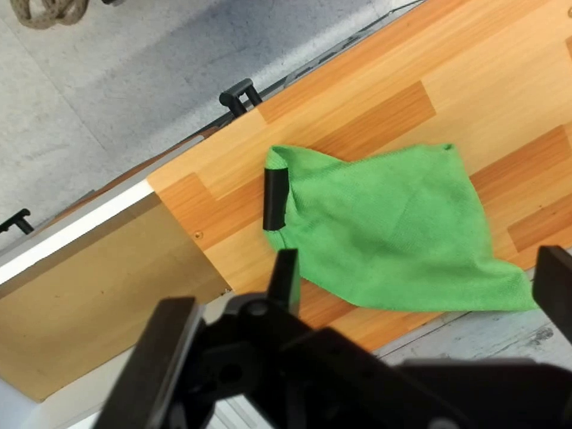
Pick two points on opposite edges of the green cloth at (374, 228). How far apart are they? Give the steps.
True size: about 17.2 cm
Endpoints: (263, 230), (488, 227)
Size in pixels = sqrt((488 - 263)^2 + (230 - 227)^2) = 225 px
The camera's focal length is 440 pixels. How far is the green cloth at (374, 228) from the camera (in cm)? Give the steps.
Depth = focal length * true size / size in pixels = 440 * 17.2 / 225 = 33.6 cm
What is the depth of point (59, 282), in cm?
46.7
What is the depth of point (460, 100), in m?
0.322
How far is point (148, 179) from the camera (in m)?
0.348
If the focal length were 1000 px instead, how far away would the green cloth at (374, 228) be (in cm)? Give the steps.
Depth = focal length * true size / size in pixels = 1000 * 17.2 / 225 = 76.4 cm
